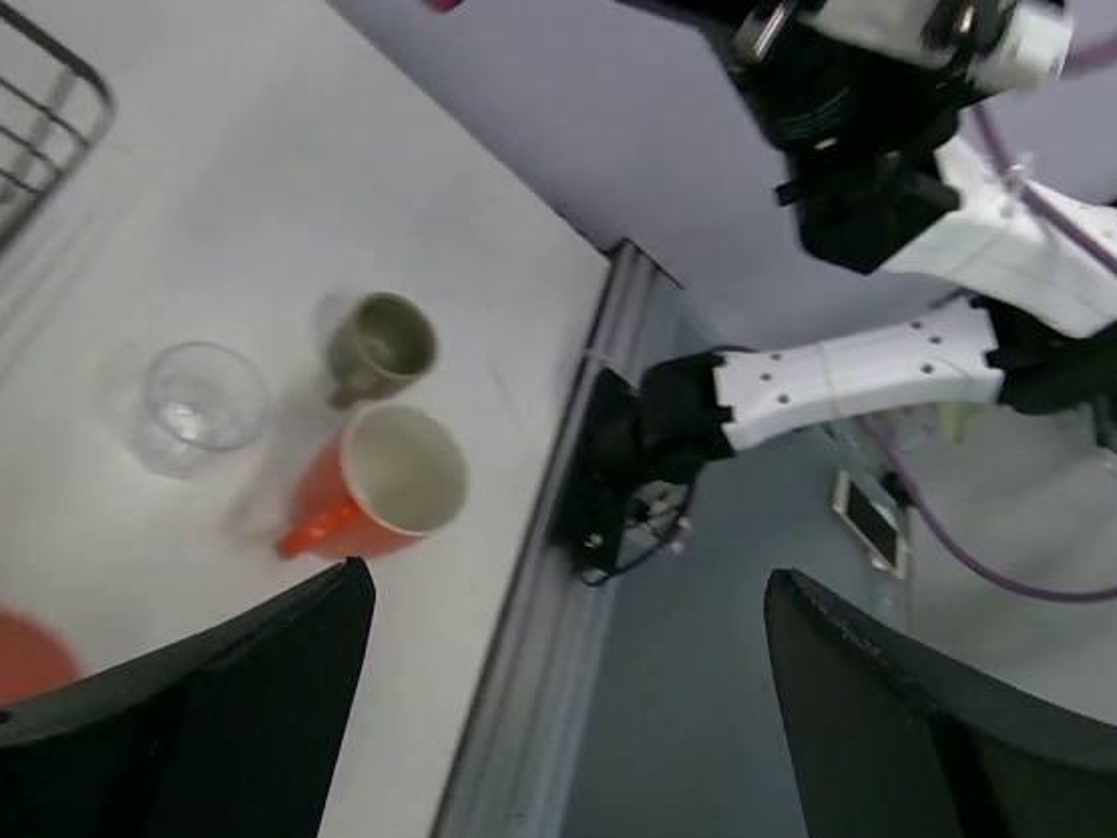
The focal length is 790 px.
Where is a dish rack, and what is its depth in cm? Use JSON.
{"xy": [33, 105], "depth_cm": 46.6}
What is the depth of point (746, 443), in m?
0.600
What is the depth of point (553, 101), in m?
0.752
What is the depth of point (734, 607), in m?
0.783
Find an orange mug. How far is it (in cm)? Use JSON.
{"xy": [386, 483], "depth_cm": 49.8}
